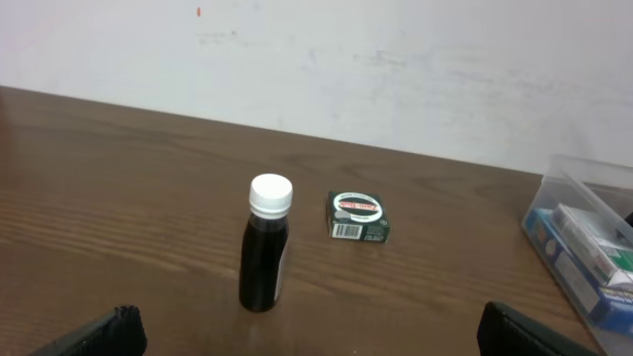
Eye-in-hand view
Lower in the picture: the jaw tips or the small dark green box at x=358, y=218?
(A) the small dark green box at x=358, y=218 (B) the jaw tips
B
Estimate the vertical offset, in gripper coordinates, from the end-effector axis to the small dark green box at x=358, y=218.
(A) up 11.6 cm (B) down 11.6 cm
B
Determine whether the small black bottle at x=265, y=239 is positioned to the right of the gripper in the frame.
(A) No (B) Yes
A
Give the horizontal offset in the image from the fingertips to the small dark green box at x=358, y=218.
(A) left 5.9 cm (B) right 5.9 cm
B
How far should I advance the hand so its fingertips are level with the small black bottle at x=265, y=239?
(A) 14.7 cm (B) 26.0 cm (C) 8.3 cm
A
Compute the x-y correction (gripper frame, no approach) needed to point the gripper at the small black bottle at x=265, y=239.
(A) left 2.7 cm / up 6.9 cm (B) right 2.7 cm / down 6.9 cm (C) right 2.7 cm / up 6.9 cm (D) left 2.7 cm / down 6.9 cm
D
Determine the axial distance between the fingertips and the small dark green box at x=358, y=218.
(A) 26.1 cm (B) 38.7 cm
A
